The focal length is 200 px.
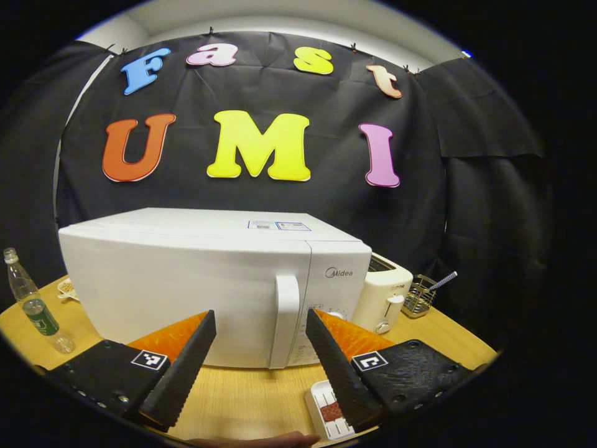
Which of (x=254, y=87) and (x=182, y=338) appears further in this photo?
(x=254, y=87)

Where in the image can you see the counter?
(243,398)

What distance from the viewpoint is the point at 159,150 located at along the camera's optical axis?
1.683 feet

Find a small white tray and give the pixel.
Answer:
(319, 414)

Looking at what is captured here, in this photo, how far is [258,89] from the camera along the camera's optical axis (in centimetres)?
59.1

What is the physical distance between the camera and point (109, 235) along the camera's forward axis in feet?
0.449

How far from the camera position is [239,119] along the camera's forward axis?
0.589 metres

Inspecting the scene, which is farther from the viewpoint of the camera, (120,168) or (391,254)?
(391,254)

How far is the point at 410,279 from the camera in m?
0.320

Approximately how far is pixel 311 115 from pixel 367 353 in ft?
2.589

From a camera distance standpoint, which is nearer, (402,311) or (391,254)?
(402,311)

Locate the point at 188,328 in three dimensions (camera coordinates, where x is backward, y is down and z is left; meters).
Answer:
(-0.099, 0.079, 0.069)

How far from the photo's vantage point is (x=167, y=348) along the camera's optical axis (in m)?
0.070

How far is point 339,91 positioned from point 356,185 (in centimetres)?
48.7

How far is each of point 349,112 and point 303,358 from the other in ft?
2.912

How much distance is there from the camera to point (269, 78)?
0.593 m

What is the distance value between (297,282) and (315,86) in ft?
2.789

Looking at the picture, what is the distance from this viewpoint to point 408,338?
0.316 metres

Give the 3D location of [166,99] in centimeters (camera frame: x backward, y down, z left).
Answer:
(-48.6, -55.6, 47.4)
